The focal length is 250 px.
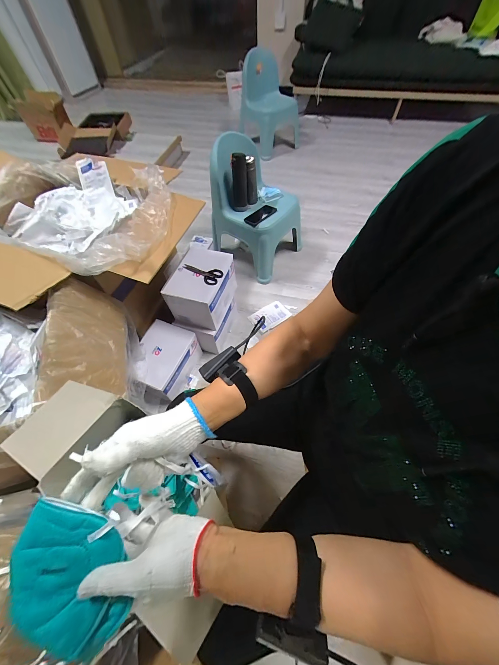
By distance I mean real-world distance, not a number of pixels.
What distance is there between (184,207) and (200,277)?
26.1 cm

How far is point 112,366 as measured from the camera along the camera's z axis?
0.71 metres

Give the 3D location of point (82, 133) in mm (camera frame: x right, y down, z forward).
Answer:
(-1355, -1616, 2041)

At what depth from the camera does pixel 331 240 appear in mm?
1674

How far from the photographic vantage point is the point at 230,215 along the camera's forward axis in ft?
4.28

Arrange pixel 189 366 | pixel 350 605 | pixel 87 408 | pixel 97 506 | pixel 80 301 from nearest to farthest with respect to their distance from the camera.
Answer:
pixel 350 605 < pixel 97 506 < pixel 87 408 < pixel 80 301 < pixel 189 366

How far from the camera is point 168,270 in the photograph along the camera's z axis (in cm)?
116.4

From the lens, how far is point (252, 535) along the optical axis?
277mm

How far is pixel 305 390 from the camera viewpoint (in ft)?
1.70

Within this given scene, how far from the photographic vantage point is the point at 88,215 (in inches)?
32.23

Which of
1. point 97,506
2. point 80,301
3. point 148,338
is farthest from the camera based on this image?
point 148,338

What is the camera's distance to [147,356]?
3.293ft

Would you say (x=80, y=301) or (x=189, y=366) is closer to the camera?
(x=80, y=301)

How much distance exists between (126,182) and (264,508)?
1326 mm

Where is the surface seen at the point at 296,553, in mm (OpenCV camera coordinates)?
(47, 222, 255)

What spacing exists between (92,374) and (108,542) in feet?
1.51

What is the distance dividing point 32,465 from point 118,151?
7.539ft

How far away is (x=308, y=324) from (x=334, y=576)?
27.6 cm

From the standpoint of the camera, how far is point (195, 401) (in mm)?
356

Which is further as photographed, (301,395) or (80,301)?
(80,301)

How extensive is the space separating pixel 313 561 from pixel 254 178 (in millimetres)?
1445

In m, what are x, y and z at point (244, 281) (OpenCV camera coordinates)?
(-0.029, -0.290, 1.442)

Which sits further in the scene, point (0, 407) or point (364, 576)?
point (0, 407)
